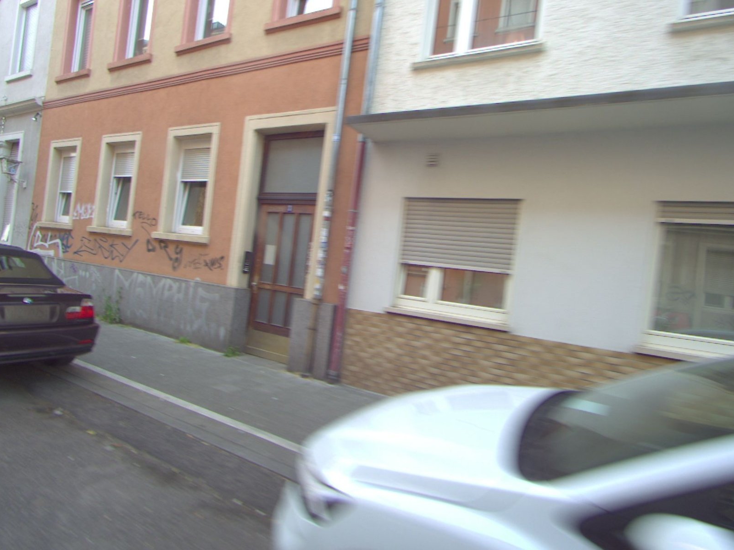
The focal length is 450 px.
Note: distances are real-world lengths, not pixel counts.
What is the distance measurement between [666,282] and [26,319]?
20.9ft

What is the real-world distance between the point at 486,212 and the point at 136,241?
6.78 m

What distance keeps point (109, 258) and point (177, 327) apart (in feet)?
8.69

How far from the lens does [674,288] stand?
4.54 metres

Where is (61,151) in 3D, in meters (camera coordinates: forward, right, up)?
(10.88, -7.28, 2.83)

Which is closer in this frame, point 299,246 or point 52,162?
point 299,246

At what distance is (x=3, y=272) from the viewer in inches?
186

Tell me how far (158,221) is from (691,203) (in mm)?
8083

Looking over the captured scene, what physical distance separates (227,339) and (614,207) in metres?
5.58

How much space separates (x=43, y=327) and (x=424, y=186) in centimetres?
441

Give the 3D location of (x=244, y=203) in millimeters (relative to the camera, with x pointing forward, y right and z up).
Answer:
(7303, -1975, 1099)

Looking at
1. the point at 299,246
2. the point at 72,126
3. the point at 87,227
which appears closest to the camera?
the point at 299,246

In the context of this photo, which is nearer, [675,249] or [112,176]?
[675,249]

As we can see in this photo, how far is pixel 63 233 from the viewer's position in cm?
1018

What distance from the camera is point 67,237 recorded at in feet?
33.1

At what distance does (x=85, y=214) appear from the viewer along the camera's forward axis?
976cm

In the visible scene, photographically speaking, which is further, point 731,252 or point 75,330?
point 75,330

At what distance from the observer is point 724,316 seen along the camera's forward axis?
4.35 metres

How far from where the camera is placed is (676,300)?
4519 millimetres

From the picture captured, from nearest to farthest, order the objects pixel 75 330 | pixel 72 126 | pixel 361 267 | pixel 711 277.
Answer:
pixel 711 277, pixel 75 330, pixel 361 267, pixel 72 126

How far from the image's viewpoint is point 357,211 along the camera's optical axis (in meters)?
6.05

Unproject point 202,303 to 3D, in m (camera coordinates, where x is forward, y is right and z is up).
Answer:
(7.46, -2.72, -0.45)

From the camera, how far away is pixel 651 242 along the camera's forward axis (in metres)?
4.43
